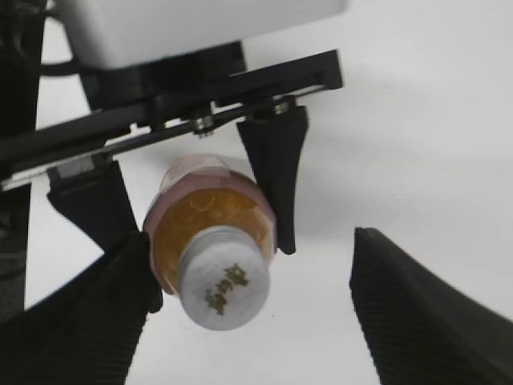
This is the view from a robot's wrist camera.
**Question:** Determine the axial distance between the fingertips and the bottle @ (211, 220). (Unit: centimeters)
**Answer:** It's 3.6 cm.

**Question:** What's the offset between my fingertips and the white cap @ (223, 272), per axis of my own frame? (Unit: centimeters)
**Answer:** To get to the white cap @ (223, 272): 1.0 cm to the left, 0.5 cm down and 0.1 cm forward.

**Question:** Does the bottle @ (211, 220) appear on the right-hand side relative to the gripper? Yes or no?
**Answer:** No.

